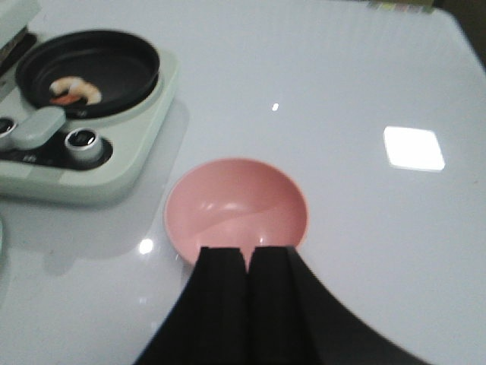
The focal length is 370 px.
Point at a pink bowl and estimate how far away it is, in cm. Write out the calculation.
Pixel: (240, 203)
Edges: (165, 210), (307, 212)
Apparent size = √((307 − 165)² + (212 − 210)²) = 142 px
True size ≈ 13.6 cm
Distance from the camera = focal length × true size ÷ apparent size = 370 × 13.6 ÷ 142 = 35.4 cm
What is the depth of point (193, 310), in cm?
8.1
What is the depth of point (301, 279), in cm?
9.1
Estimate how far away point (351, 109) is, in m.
0.563
